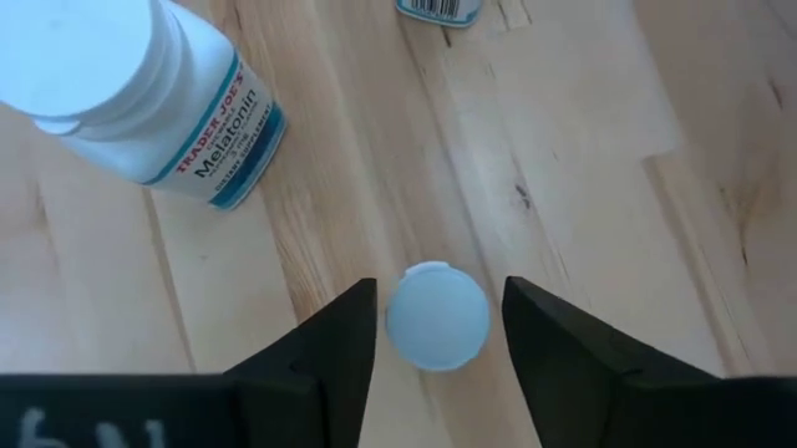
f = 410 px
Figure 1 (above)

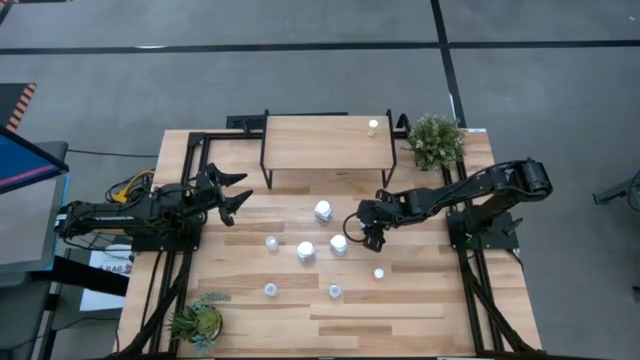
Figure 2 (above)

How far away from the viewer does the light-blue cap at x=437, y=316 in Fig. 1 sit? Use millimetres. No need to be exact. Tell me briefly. 99 mm or so.
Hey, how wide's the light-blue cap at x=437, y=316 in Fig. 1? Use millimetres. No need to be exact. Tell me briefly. Something like 25 mm.
